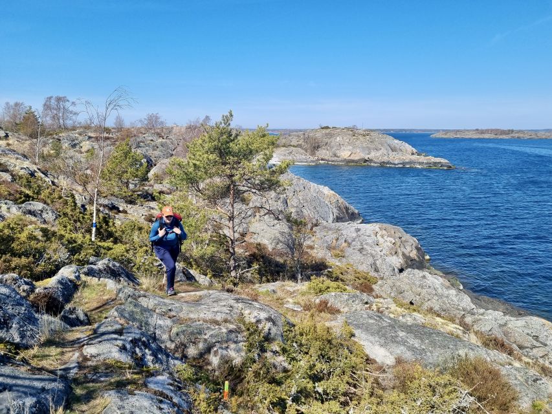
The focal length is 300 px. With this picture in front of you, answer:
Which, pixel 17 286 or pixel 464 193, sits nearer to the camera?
pixel 17 286

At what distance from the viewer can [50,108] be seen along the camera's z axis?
70375 mm

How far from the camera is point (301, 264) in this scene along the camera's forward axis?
25.7m

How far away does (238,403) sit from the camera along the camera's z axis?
520 centimetres

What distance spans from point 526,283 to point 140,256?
103 feet

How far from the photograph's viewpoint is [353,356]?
25.1 feet

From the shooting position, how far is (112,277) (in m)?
8.55

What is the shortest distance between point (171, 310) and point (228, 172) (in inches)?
460

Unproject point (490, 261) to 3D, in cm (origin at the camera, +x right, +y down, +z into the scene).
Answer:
(2176, 556, 3059)

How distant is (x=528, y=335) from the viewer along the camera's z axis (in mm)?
17531

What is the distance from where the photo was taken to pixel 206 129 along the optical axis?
18953 millimetres

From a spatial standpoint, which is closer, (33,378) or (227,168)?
(33,378)

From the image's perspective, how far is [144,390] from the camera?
14.3ft

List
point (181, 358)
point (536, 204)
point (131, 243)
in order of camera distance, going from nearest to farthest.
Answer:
point (181, 358) < point (131, 243) < point (536, 204)

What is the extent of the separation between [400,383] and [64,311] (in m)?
7.32

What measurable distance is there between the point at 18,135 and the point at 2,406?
7614cm

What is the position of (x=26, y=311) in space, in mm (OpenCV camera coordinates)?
(-4231, 1775, 5113)

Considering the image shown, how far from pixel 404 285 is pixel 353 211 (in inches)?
861

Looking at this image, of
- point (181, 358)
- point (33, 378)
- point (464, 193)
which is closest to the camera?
point (33, 378)

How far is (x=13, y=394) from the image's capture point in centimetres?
329

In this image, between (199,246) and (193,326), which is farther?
(199,246)

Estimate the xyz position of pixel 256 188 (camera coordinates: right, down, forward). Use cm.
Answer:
(-125, -118, 1934)

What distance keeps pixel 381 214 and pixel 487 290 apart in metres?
23.2
